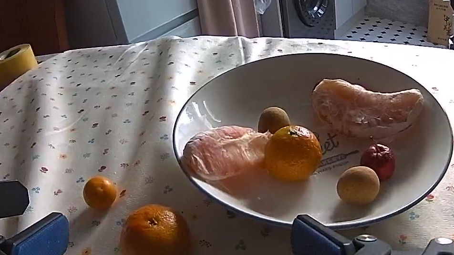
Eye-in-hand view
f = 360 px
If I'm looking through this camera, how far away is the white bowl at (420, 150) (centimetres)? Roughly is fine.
~21 centimetres.
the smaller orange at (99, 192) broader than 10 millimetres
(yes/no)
Yes.
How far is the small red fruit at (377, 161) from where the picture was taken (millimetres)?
~206 millimetres.
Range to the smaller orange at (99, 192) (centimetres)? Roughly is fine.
~25 centimetres.
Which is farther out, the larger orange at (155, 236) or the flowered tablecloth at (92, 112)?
The flowered tablecloth.
